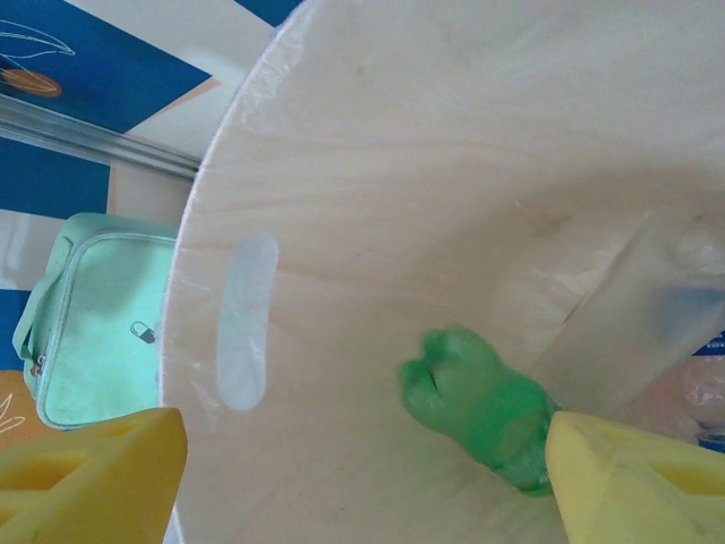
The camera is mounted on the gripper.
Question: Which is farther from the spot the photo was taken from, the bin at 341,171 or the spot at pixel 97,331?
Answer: spot at pixel 97,331

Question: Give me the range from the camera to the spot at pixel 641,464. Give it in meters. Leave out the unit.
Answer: 0.069

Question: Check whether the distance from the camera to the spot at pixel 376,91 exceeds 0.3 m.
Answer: No

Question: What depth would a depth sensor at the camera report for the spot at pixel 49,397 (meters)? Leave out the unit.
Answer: 0.506

